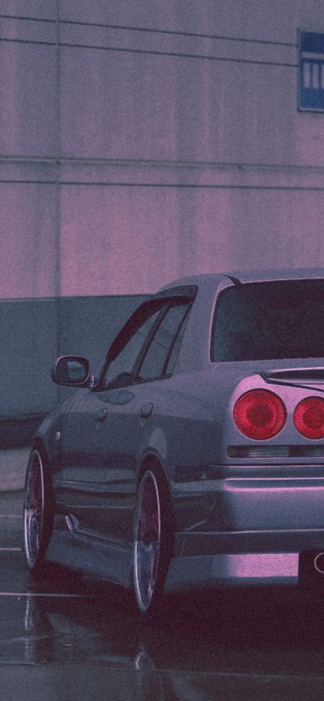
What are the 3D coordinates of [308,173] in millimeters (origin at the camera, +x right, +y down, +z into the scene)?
(1807, -2182, 25726)

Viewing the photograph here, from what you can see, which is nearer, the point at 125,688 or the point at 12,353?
the point at 125,688

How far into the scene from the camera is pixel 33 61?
21.6 metres

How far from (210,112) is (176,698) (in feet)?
55.1

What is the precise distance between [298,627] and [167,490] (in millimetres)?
858

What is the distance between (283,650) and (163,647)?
1.73ft

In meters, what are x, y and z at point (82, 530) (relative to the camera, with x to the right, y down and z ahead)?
(-0.42, 0.94, 10.94)

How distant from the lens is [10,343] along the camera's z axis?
21186mm

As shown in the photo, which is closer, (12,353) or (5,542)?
(5,542)

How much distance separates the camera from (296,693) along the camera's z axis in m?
7.74

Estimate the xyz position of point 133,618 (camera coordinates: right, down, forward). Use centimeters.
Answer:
(-14, 127, 984)

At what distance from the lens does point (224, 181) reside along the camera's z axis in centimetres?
2440

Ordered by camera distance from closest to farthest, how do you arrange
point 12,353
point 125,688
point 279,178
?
point 125,688 → point 12,353 → point 279,178

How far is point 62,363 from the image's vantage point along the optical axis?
11.3 metres

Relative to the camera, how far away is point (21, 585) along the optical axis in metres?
11.2

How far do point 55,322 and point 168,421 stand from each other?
1277 cm

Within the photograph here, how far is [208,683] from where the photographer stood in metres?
7.98

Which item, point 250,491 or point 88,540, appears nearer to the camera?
point 250,491

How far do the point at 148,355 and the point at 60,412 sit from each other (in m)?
1.53

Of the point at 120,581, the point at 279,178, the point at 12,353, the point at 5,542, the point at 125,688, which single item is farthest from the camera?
the point at 279,178

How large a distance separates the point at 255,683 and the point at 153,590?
4.65ft

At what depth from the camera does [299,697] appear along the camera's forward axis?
7662 millimetres

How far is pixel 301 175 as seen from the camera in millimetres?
25601
